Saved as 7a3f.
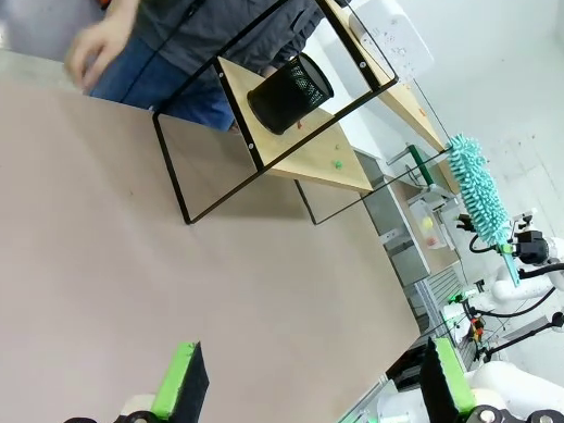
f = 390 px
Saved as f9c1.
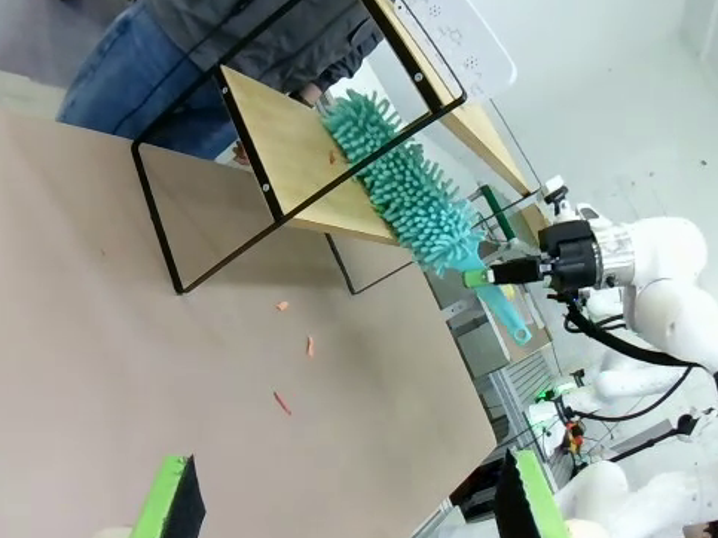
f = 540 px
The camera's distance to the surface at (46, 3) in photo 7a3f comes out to 6 ft.
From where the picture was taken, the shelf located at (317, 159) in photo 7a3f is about 2 ft away.
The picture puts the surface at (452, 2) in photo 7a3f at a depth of 9 ft.
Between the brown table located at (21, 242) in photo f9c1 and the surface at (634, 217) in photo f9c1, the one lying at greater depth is the surface at (634, 217) in photo f9c1.
